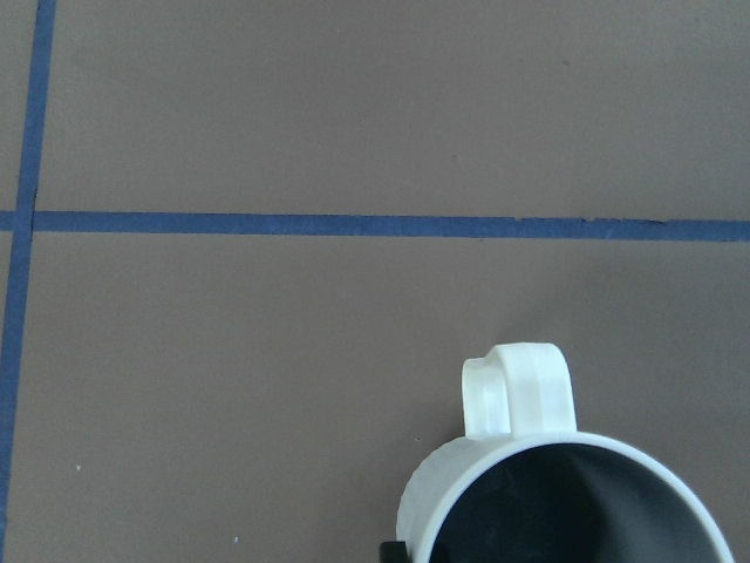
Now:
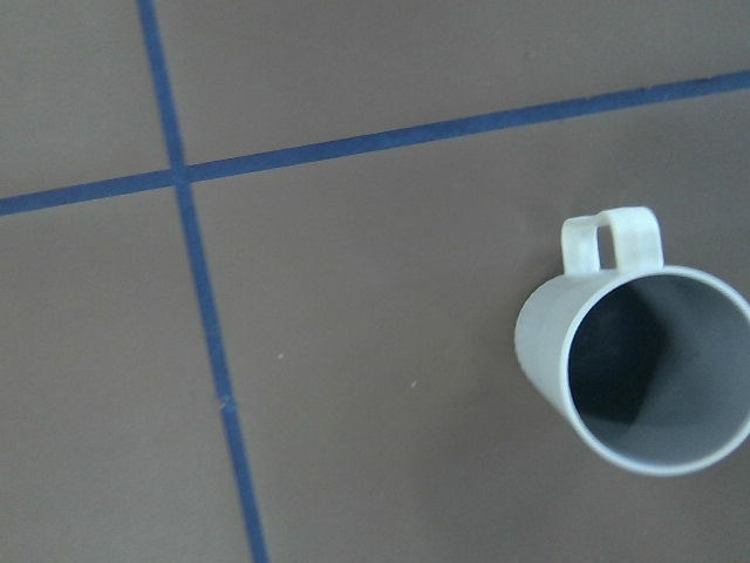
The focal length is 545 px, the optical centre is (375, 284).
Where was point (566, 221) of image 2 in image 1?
[467, 360]
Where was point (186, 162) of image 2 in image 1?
[35, 207]
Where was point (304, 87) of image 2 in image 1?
[191, 148]
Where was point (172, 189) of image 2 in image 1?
[10, 235]
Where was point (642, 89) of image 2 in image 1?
[582, 221]
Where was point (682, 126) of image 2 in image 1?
[626, 271]
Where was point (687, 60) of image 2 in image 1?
[638, 197]
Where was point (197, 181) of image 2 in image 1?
[41, 230]
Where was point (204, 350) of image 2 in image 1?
out of view
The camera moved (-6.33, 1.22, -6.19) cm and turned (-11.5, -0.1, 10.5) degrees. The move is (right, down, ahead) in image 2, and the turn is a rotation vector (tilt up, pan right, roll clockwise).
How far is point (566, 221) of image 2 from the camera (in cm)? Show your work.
Match in image 1: (467, 360)
Lens distortion: small
Corrected for the turn = (467, 360) rotated by (11.5, 0.1, -10.5) degrees = (470, 233)
Parallax in x = 470 - 566 = -96 px
Pixels from centre = 470 - 375 = 95 px
Depth = (focal length × move right - pixels from centre × move ahead) / parallax = (545 × (-6.33) - 95 × (-6.19)) / (-96) = (-3449.85 - (-588.05)) / (-96) = -2861.8 / (-96) = 29.8 cm
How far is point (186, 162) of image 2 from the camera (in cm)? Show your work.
Match in image 1: (35, 207)
Lens distortion: small
Corrected for the turn = (35, 207) rotated by (11.5, 0.1, -10.5) degrees = (5, 159)
Parallax in x = 5 - 186 = -181 px
Pixels from centre = 5 - 375 = -370 px
Depth = (focal length × move right - pixels from centre × move ahead) / parallax = (545 × (-6.33) - (-370) × (-6.19)) / (-181) = (-3449.85 - 2290.3) / (-181) = -5740.15 / (-181) = 31.7 cm
